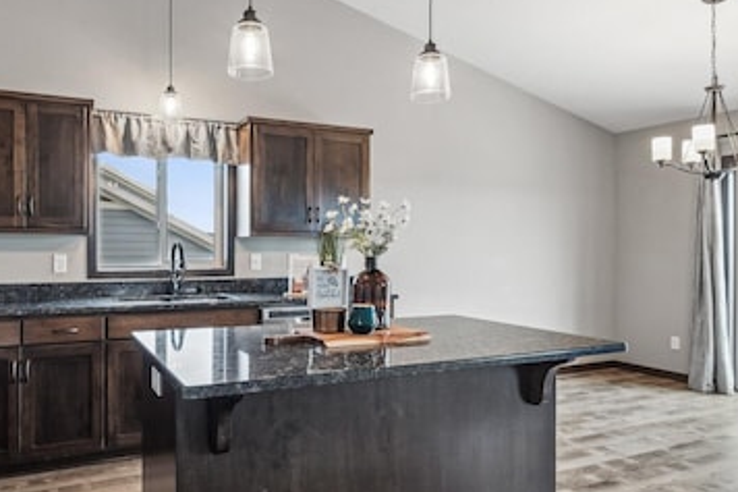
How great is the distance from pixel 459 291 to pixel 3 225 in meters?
3.80

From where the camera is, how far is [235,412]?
179 cm

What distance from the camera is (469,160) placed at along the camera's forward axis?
569cm

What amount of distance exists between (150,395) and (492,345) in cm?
123

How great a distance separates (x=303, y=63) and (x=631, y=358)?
452 centimetres

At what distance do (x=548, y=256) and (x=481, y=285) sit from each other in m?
0.89

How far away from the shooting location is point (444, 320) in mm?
2908

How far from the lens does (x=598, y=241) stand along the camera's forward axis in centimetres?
652

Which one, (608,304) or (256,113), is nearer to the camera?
(256,113)

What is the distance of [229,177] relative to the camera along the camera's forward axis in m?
4.51

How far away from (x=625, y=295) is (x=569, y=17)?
318 cm

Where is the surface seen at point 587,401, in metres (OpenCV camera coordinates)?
(1.78, 1.29, 5.14)

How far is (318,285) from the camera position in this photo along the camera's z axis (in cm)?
225

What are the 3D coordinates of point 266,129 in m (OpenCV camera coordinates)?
(-0.77, -0.85, 4.29)

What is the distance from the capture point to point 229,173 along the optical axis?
4517 millimetres

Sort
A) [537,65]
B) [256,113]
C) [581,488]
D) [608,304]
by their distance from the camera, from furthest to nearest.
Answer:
[608,304]
[537,65]
[256,113]
[581,488]

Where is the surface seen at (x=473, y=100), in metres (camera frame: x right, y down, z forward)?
(0.95, -1.37, 5.73)

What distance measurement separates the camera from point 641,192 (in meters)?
6.37

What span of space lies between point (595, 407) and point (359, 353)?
363 centimetres

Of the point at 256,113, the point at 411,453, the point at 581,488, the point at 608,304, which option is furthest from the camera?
the point at 608,304

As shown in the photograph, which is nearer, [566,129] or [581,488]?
[581,488]

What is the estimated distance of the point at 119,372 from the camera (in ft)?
11.2
